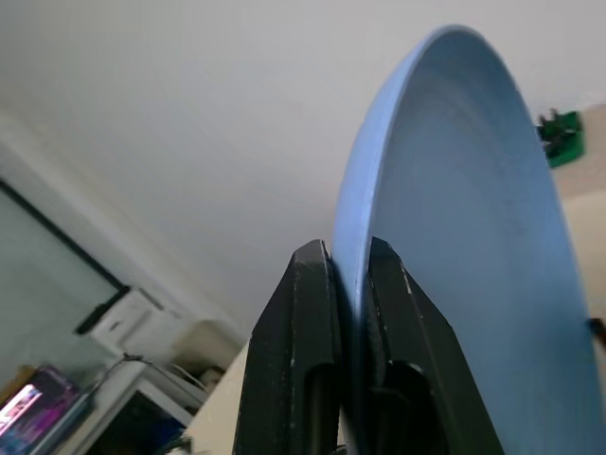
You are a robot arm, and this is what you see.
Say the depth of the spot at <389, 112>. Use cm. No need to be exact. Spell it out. Eight centimetres
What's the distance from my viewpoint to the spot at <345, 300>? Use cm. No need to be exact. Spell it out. Seven centimetres
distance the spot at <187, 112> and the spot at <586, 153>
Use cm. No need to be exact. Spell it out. Seventy-eight centimetres
